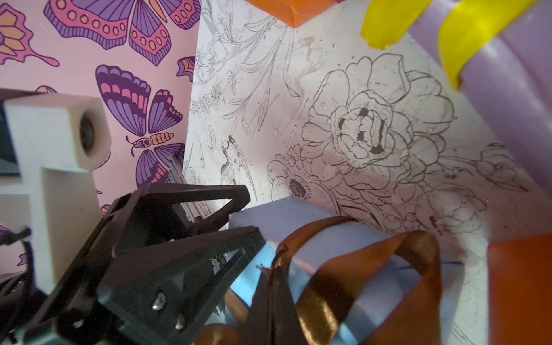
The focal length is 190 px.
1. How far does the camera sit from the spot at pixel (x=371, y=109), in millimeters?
147mm
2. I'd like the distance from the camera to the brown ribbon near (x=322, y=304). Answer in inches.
3.4in
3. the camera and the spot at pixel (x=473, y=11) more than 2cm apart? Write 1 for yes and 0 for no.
1
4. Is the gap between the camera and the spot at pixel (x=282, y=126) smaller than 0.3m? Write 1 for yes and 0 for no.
1
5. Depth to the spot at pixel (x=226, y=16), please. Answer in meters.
0.290m
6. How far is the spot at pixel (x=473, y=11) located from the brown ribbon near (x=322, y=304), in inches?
4.3in
